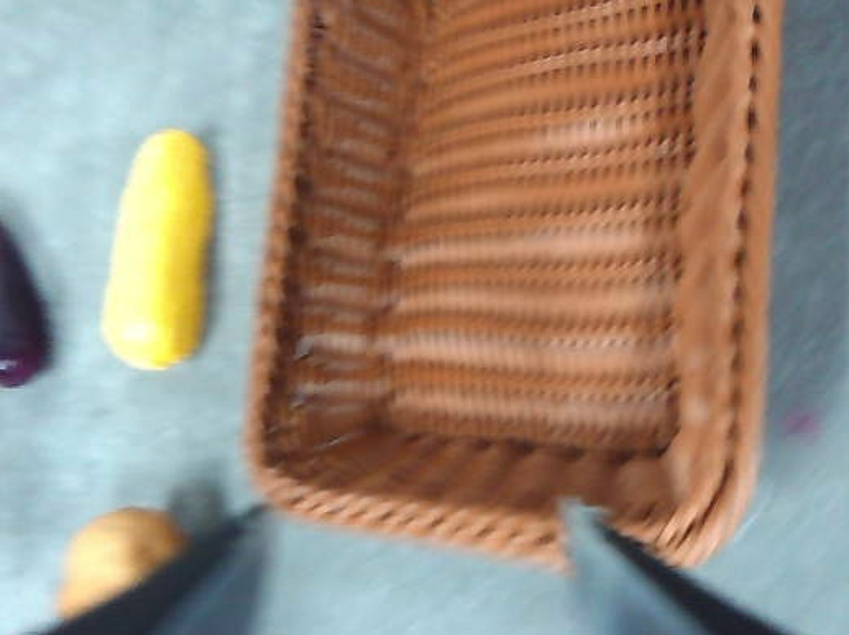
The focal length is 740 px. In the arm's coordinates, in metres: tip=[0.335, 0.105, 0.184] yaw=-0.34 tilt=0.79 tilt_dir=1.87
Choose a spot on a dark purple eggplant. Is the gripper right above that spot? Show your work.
Dark purple eggplant: pixel (12, 319)
Going straight down, the gripper lands at: (661, 540)
Error right in the image: about -0.364 m
Error up in the image: about 0.130 m
Image right, in the arm's axes = (cos(yaw), sin(yaw)) = (cos(-0.34), sin(-0.34)) = (0.943, -0.333)
Image up, in the arm's axes = (-sin(yaw), cos(yaw)) = (0.333, 0.943)
Move = error right * image right + error up * image up = -0.364 * (0.943, -0.333) + 0.130 * (0.333, 0.943) = (-0.300, 0.244) m
New position = tip + move = (0.335, 0.105) + (-0.300, 0.244) = (0.035, 0.349) m
Length of the move = sqrt((-0.300)^2 + 0.244^2) = 0.387 m
Lined up (within 0.02 m)? 0.387 >= 0.02, so no
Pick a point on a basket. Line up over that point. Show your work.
Basket: pixel (514, 283)
Going straight down, the gripper lands at: (661, 540)
Error right in the image: about -0.049 m
Error up in the image: about 0.105 m
Image right, in the arm's axes = (cos(yaw), sin(yaw)) = (cos(-0.34), sin(-0.34)) = (0.943, -0.333)
Image up, in the arm's axes = (-sin(yaw), cos(yaw)) = (0.333, 0.943)
Move = error right * image right + error up * image up = -0.049 * (0.943, -0.333) + 0.105 * (0.333, 0.943) = (-0.011, 0.115) m
New position = tip + move = (0.335, 0.105) + (-0.011, 0.115) = (0.324, 0.220) m
Length of the move = sqrt((-0.011)^2 + 0.115^2) = 0.116 m
Lined up to begin with (within 0.02 m)? 0.116 >= 0.02, so no
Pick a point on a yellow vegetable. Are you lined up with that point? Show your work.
Yellow vegetable: pixel (153, 294)
Going straight down, the gripper lands at: (661, 540)
Error right in the image: about -0.240 m
Error up in the image: about 0.124 m
Image right, in the arm's axes = (cos(yaw), sin(yaw)) = (cos(-0.34), sin(-0.34)) = (0.943, -0.333)
Image up, in the arm's axes = (-sin(yaw), cos(yaw)) = (0.333, 0.943)
Move = error right * image right + error up * image up = -0.240 * (0.943, -0.333) + 0.124 * (0.333, 0.943) = (-0.185, 0.197) m
New position = tip + move = (0.335, 0.105) + (-0.185, 0.197) = (0.150, 0.302) m
Length of the move = sqrt((-0.185)^2 + 0.197^2) = 0.270 m
Lined up (within 0.02 m)? 0.270 >= 0.02, so no
